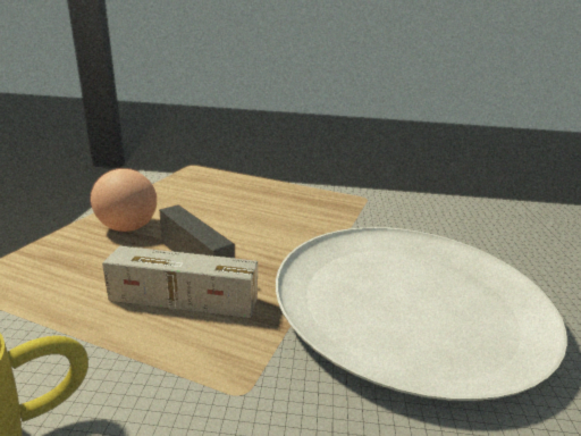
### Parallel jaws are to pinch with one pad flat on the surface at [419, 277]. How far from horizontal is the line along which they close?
90 degrees.

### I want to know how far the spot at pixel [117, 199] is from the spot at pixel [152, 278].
12.7 centimeters.

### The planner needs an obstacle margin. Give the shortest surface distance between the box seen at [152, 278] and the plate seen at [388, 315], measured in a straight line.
1.5 centimeters.

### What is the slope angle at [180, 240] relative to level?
90 degrees.

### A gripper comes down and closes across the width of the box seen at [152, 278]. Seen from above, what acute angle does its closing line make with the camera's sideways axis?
84 degrees.

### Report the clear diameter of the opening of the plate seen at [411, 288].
22.7 centimeters.

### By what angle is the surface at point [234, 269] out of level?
0 degrees.

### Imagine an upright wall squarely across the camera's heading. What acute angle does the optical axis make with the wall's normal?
25 degrees.

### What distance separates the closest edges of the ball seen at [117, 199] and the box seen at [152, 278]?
7.6 centimeters.

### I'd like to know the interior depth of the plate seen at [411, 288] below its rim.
1.4 centimeters.

